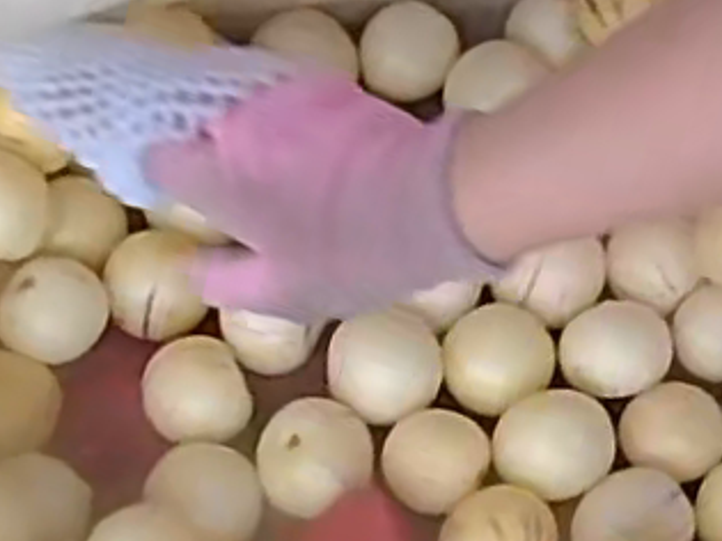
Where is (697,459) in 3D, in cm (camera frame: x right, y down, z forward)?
(14.9, 8.3, 55.8)

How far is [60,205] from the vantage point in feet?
1.904

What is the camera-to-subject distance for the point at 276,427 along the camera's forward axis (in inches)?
21.65

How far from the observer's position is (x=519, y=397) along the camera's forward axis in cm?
56.8

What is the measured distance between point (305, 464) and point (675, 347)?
17.9 cm

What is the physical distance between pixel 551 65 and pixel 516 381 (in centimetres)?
17.4

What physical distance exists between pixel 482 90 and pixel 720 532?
9.72 inches

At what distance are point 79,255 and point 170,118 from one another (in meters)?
0.152

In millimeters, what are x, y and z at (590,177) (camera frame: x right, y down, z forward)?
(69, -28, 390)

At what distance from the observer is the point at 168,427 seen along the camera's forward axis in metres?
0.553

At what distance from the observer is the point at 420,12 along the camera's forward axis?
651mm

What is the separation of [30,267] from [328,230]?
0.594 ft

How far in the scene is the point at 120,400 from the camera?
0.589 meters

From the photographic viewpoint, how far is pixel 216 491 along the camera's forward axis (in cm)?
53.5

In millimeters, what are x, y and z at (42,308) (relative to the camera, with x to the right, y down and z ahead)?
(-136, 17, 563)

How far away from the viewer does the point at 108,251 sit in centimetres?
58.7

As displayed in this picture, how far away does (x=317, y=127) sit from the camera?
0.453m
